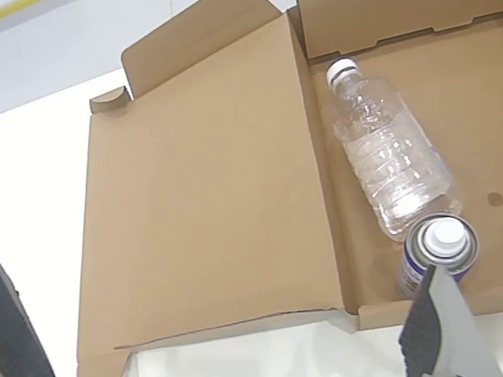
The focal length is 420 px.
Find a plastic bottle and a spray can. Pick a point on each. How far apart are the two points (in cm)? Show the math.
Plastic bottle: pixel (401, 172), depth ≈ 33.7 cm
Spray can: pixel (441, 240), depth ≈ 26.0 cm
Gap in the image plane ≈ 5.6 cm
Depth gap = 33.7 − 26.0 = 7.7 cm
Total distance = √(gap in the image plane² + depth gap²) = √(5.6² + 7.7²) = 9.5 cm
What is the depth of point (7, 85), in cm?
197.1
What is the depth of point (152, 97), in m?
0.498
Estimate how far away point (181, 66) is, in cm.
48.0
